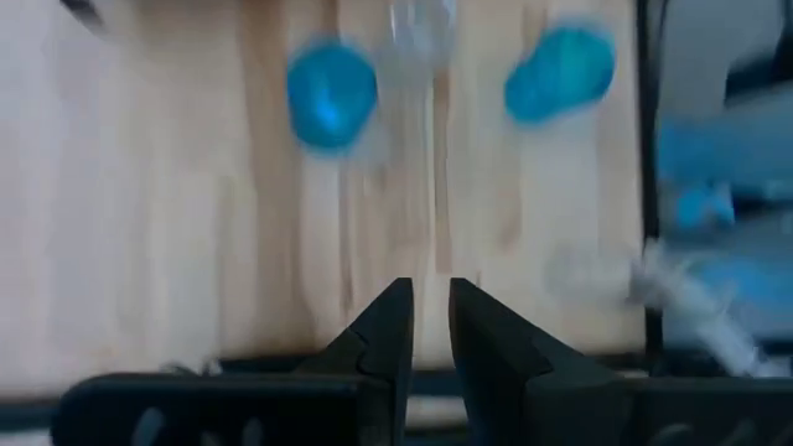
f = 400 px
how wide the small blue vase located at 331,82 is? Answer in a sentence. Side to side, the width of the small blue vase located at 331,82 is about 59 millimeters.
